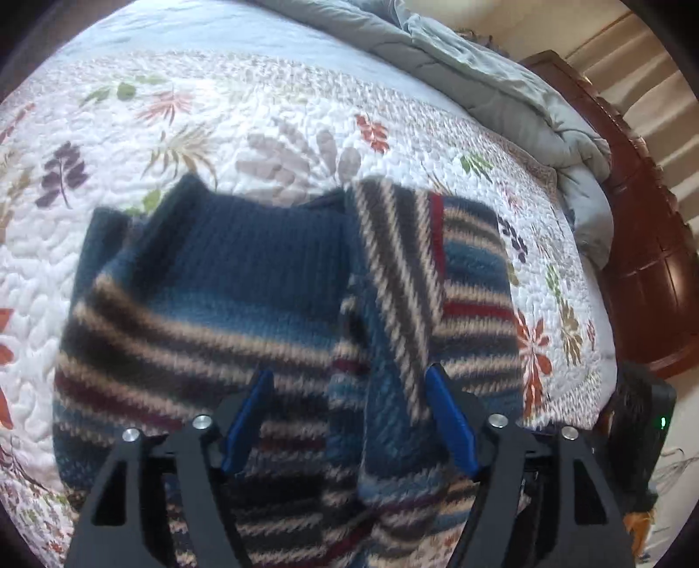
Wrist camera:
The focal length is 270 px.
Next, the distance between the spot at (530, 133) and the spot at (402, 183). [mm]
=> about 604 mm
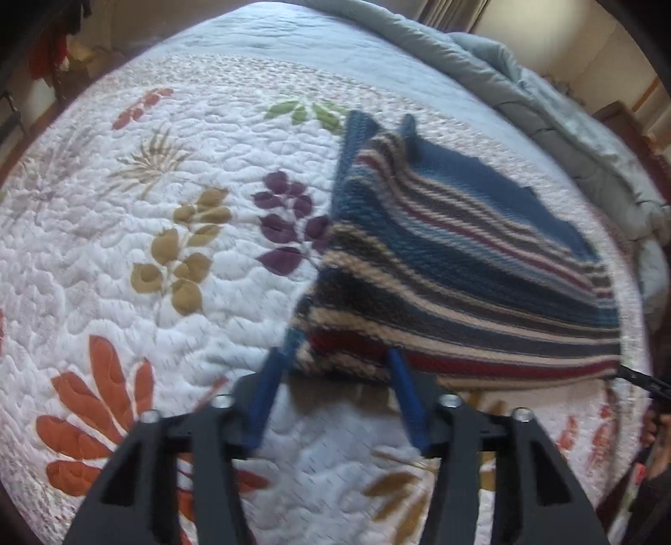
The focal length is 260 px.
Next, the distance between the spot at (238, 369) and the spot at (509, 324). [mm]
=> about 206 mm
